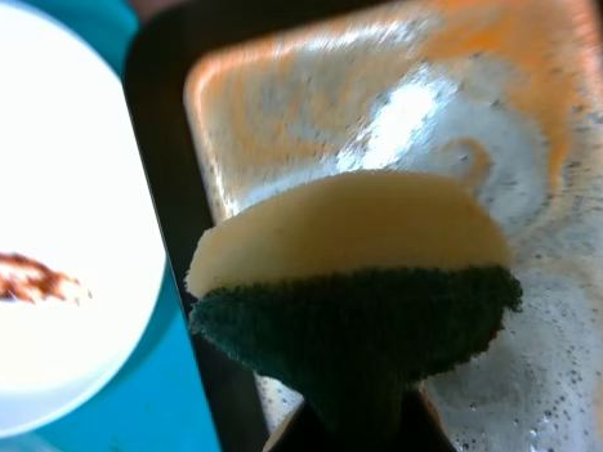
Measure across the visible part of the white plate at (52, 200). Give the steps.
Physical size ≈ 17.8 cm
Opposite edges: (59, 26), (59, 416)
Size in the image = 416 − 26 = 390 px
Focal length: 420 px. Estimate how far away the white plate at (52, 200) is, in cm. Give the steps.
Distance from the camera = focal length × physical size / size in the image = 420 × 17.8 / 390 = 19.2 cm
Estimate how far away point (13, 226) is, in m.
0.19
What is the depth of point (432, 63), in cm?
17.1
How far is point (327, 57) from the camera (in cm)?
17.4
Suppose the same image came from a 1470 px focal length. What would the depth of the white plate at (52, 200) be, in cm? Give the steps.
Distance from the camera = focal length × physical size / size in the image = 1470 × 17.8 / 390 = 67.1 cm
